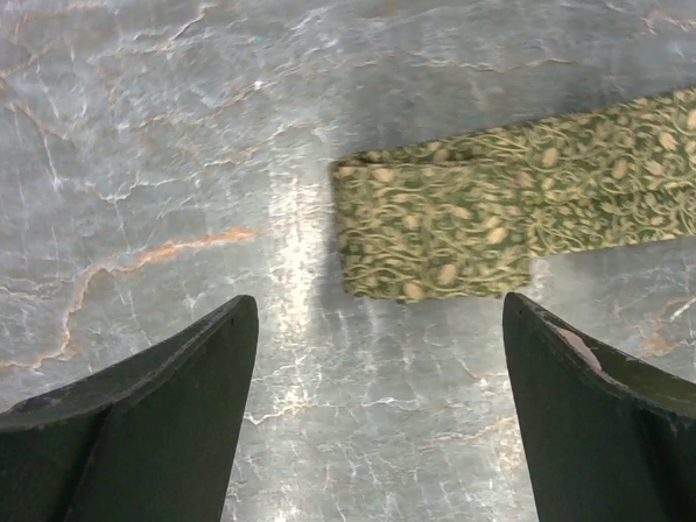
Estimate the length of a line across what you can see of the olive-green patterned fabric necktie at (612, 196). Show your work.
Physical size ≈ 5.8 cm
Edge pixels: (595, 110), (623, 245)
Size in pixels = √((623 − 595)² + (245 − 110)²) = 138 px
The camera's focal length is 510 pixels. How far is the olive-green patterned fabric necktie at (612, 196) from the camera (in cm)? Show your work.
Depth = focal length × physical size / size in pixels = 510 × 5.8 / 138 = 21.4 cm
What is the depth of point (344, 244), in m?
0.191
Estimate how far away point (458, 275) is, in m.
0.176
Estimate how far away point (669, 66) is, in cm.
20.8
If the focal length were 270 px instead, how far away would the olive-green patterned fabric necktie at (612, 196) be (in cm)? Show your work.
Depth = focal length × physical size / size in pixels = 270 × 5.8 / 138 = 11.3 cm
